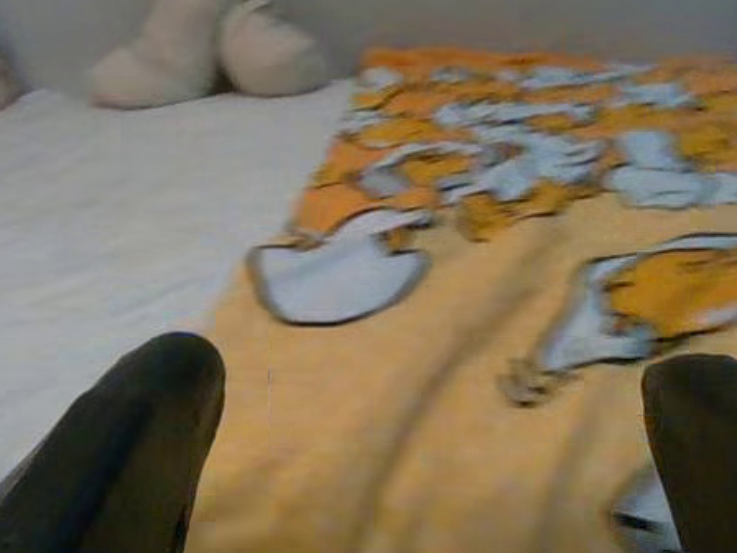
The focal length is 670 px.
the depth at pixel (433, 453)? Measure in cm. Depth: 38.2 cm.
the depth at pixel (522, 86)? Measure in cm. Depth: 123.6 cm.
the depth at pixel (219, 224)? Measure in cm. Depth: 73.3 cm.
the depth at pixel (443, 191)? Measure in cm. Depth: 72.4 cm.
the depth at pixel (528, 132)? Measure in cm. Depth: 93.8 cm.
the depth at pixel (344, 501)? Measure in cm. Depth: 36.6 cm.
